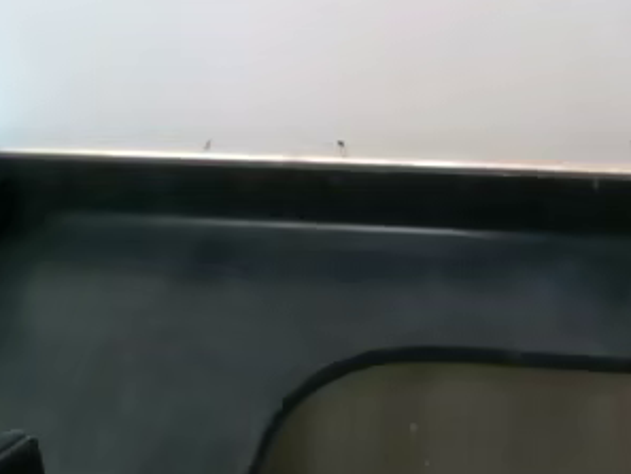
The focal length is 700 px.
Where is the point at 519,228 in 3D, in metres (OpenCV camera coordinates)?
(0.145, -0.006, 0.483)

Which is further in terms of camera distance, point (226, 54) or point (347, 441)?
point (226, 54)

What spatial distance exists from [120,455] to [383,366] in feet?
0.46

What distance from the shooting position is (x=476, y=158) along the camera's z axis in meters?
0.49

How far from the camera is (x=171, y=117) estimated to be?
521 mm

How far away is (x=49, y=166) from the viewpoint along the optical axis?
53.6 centimetres

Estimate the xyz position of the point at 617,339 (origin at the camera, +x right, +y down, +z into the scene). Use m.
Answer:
(0.168, 0.057, 0.372)

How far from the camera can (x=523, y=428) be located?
37.2 centimetres

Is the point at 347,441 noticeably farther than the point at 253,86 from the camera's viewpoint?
No

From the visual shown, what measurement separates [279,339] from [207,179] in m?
0.17

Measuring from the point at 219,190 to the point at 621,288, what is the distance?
28.6 centimetres

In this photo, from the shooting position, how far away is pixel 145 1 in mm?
486

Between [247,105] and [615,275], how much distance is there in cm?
27.7

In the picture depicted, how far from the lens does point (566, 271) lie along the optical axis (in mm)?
439

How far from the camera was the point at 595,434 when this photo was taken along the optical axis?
0.36 meters

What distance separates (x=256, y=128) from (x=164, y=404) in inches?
8.95

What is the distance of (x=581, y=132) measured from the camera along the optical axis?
0.47 m

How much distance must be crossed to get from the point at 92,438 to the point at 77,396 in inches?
1.46

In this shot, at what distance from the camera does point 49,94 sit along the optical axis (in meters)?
0.53

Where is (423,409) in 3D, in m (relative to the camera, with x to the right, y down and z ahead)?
(0.060, 0.095, 0.379)
